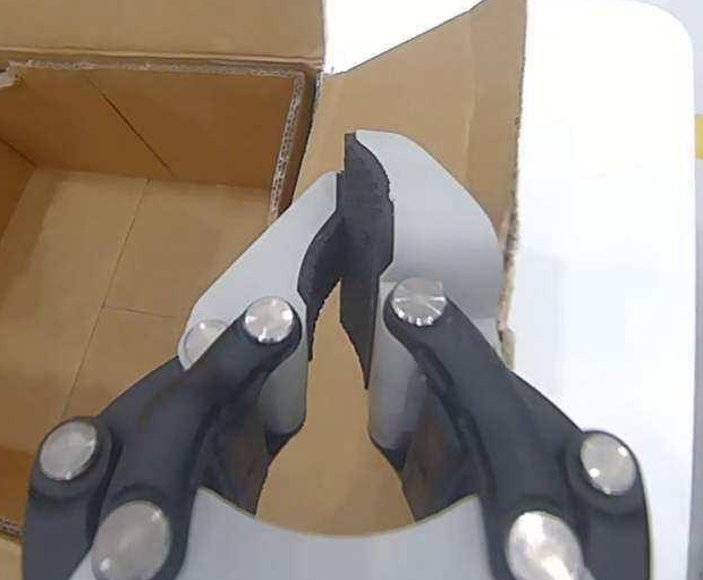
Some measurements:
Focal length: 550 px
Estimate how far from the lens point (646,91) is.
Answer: 41.2 cm.
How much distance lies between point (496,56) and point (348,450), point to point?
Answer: Close to 14.6 cm.
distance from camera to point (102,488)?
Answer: It's about 7.4 cm away.
